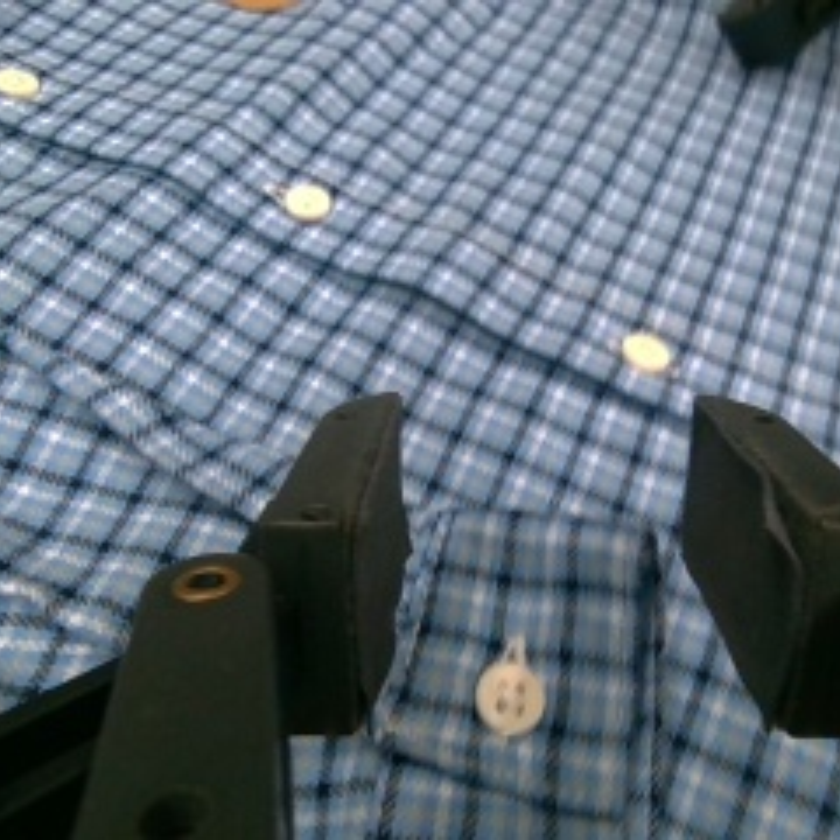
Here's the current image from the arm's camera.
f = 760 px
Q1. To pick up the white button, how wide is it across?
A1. 1.0 cm

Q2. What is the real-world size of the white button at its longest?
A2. 1.5 cm

